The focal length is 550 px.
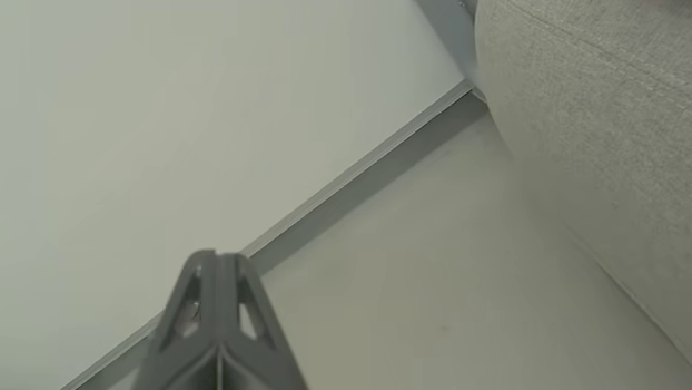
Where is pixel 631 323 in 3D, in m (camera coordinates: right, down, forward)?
(0.240, 0.112, 0.535)

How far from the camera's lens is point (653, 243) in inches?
11.81

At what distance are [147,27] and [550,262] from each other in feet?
1.64

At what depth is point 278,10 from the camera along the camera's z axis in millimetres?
639

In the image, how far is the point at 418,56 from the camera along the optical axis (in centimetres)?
72.3

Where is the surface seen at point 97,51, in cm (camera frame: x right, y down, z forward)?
(-28.3, -16.9, 59.3)

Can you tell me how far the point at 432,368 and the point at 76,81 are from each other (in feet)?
1.69

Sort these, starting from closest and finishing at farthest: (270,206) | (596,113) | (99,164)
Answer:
(596,113)
(99,164)
(270,206)

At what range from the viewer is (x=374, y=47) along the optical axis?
699 millimetres

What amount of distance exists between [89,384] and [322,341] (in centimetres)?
47.2

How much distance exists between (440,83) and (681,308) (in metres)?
0.48

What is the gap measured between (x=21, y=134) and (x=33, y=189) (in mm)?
81

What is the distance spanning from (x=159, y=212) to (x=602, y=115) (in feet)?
1.85

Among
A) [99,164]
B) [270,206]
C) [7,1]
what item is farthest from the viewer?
[270,206]

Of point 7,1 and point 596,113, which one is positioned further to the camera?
point 7,1

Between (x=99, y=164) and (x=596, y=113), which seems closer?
(x=596, y=113)

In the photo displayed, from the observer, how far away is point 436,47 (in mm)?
725

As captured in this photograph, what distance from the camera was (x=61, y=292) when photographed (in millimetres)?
743

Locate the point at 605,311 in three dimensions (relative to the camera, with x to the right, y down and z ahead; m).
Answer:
(0.226, 0.105, 0.552)

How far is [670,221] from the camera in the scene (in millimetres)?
279

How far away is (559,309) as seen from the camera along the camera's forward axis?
0.58m

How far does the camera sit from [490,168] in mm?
740

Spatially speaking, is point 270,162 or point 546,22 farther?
point 270,162
